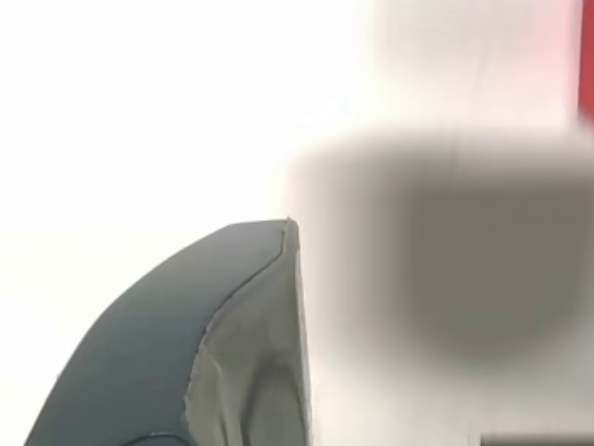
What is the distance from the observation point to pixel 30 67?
0.765 feet

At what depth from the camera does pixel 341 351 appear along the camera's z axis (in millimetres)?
269

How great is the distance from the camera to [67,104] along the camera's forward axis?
0.237 metres

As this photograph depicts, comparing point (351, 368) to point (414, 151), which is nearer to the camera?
point (414, 151)

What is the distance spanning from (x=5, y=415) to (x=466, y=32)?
267mm

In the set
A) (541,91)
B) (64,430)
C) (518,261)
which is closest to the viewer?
(64,430)

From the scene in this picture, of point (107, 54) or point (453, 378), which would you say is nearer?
point (107, 54)

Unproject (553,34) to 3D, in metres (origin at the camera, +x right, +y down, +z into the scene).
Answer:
(0.079, -0.058, 0.208)

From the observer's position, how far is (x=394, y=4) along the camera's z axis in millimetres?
210

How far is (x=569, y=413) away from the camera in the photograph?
268 millimetres

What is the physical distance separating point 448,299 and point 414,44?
0.317 ft

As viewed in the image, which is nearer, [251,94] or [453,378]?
[251,94]

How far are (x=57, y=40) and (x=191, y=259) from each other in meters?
0.157

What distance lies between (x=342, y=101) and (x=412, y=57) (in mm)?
26

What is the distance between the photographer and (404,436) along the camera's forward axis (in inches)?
11.18

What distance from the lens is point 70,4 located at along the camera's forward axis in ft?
0.729

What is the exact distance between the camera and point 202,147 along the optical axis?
238mm

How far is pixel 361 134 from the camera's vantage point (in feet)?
0.750

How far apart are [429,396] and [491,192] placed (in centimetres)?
9.5

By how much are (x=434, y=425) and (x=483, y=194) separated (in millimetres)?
109

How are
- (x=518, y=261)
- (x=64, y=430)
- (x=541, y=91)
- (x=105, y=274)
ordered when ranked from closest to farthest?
(x=64, y=430) < (x=541, y=91) < (x=518, y=261) < (x=105, y=274)

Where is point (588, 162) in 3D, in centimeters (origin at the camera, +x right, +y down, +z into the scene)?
(9.8, -2.0, 22.3)

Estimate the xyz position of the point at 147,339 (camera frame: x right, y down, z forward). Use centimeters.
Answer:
(-2.0, 1.6, 8.6)
